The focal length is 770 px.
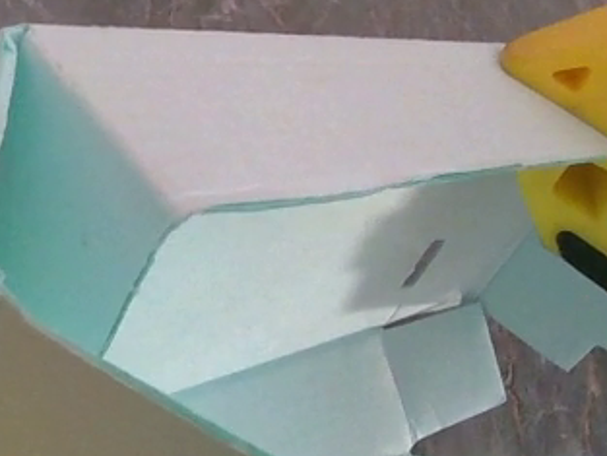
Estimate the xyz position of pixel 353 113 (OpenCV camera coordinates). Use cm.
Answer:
(0.7, -1.6, 11.1)

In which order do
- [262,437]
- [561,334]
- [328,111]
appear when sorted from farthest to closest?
1. [561,334]
2. [262,437]
3. [328,111]

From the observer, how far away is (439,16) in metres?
0.39

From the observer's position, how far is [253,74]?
10.7 cm

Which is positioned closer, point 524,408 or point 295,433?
point 295,433

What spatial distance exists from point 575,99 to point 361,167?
7.0cm

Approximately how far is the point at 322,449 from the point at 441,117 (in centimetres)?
13.1

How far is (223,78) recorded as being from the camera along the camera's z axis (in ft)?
0.34

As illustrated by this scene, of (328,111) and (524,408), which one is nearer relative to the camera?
(328,111)

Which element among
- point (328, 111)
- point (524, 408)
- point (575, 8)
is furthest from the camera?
point (575, 8)

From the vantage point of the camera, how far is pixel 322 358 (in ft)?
0.75

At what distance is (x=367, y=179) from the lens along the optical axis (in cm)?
9.8

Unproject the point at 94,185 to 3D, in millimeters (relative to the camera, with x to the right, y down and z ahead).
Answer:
(-24, -5, 84)

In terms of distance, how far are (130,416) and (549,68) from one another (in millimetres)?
114

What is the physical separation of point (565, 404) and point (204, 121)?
1.017ft

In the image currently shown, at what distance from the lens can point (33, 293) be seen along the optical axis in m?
0.09

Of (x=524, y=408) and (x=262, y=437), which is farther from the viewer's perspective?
(x=524, y=408)

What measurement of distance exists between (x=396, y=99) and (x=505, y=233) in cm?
12.1

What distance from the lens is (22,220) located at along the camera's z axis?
0.307ft

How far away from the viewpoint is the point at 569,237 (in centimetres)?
16.0

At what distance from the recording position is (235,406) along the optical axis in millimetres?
202

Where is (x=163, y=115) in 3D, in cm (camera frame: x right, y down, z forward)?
(-1.7, -1.3, 8.9)
